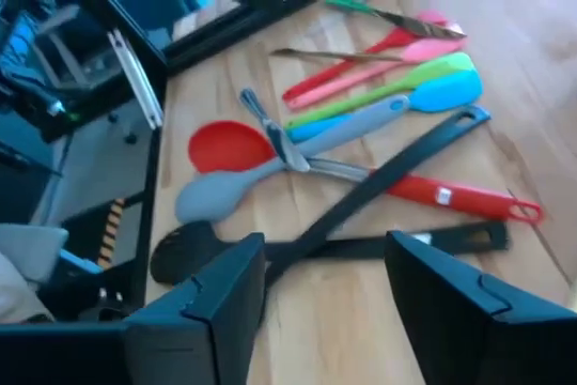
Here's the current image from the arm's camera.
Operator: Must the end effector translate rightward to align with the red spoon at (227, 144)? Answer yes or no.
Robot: No
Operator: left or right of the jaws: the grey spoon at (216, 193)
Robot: Left
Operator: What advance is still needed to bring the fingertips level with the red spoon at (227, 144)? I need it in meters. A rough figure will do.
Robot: 0.28 m
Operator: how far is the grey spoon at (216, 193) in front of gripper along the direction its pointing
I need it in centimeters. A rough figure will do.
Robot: 25 cm
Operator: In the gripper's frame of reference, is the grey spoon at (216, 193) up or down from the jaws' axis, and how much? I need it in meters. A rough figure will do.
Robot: 0.08 m down
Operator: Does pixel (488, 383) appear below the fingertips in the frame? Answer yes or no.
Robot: Yes
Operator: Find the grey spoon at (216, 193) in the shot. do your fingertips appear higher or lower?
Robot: Lower
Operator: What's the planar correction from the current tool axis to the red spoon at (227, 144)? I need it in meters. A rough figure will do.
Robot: 0.09 m left and 0.03 m down
